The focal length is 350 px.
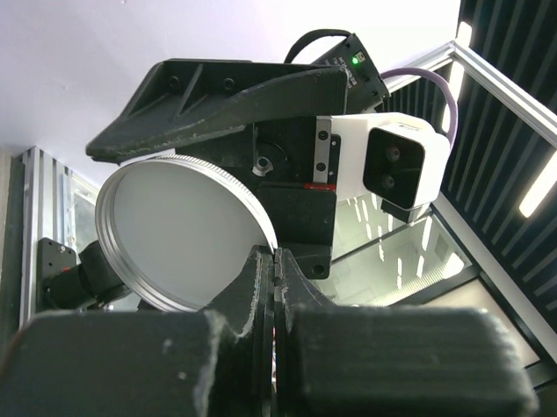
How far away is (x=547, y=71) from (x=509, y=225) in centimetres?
157.1

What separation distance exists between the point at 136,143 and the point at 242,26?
1.907 feet

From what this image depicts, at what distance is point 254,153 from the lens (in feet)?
0.690

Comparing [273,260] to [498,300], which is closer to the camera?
[273,260]

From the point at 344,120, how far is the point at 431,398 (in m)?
0.197

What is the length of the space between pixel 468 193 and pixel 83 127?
3.812 m

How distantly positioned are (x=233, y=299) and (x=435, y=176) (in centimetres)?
16.1

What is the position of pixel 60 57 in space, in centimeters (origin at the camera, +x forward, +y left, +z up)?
(55.0, 35.1, 24.3)

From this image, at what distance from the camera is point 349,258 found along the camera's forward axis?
430.2 centimetres

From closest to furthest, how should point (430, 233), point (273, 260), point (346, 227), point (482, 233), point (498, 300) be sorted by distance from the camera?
point (273, 260) < point (498, 300) < point (482, 233) < point (430, 233) < point (346, 227)

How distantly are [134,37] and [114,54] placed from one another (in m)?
0.047

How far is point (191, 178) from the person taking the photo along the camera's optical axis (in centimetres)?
14.5

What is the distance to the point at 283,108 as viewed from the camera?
0.170 m

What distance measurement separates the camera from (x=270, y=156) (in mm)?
222

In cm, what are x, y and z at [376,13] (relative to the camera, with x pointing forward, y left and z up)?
(71.4, -20.4, 40.6)

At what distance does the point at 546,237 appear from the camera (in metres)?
2.895

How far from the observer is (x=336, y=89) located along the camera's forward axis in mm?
176

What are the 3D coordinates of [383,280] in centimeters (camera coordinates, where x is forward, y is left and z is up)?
(405.1, -123.8, -85.0)

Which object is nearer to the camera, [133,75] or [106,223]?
[106,223]

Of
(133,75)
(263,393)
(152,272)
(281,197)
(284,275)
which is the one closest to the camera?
(263,393)

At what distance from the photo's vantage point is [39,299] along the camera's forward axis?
19.46 inches

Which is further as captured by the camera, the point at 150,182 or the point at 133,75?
the point at 133,75

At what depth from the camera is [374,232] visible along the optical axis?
14.180ft
